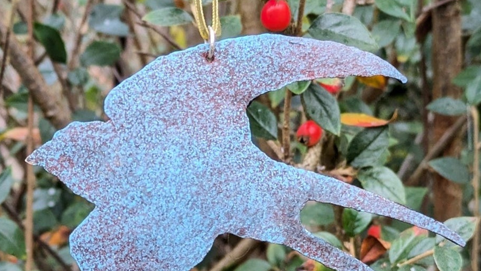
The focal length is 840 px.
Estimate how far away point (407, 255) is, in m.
0.241
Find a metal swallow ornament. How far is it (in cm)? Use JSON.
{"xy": [202, 188], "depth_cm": 18.6}
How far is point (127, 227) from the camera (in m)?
0.184
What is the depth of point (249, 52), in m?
0.194
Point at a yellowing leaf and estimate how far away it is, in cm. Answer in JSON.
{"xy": [364, 120], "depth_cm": 25.4}
